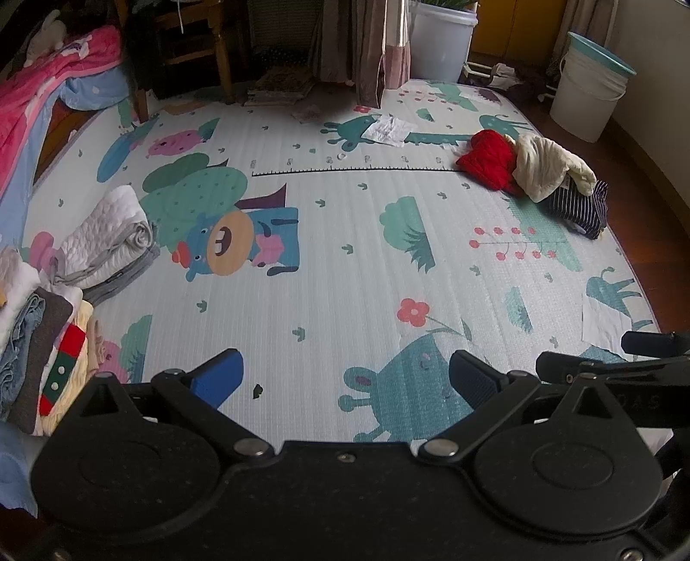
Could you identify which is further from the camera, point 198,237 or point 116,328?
point 198,237

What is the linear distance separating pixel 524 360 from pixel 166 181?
0.95 meters

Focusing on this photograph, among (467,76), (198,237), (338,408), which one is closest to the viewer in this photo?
(338,408)

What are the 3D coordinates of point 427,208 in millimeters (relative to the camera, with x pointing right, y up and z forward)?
(182, 162, 695)

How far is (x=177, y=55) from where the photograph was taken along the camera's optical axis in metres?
0.85

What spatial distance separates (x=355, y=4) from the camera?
625 millimetres

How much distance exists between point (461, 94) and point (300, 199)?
2.996 feet

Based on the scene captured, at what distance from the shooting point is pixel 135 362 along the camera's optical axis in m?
0.48

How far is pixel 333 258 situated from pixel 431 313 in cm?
20.9

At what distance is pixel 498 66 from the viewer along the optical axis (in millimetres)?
1210

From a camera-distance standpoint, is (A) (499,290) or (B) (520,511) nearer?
(B) (520,511)

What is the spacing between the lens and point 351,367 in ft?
1.62

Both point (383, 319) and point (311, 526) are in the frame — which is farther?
point (383, 319)

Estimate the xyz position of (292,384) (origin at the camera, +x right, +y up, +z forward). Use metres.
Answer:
(-0.084, -0.160, 0.475)

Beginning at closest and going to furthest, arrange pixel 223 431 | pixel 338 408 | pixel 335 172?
pixel 223 431 < pixel 338 408 < pixel 335 172

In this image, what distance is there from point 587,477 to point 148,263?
28.39 inches

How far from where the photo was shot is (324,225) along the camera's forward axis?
0.66 meters

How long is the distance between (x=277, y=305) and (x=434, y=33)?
1216mm

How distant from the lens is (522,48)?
47.19 inches

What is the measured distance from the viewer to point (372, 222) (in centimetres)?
66.4

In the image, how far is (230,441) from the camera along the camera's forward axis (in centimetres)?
6.1

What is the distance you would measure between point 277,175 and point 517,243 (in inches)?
23.30

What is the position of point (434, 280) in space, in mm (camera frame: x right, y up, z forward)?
(165, 0, 588)
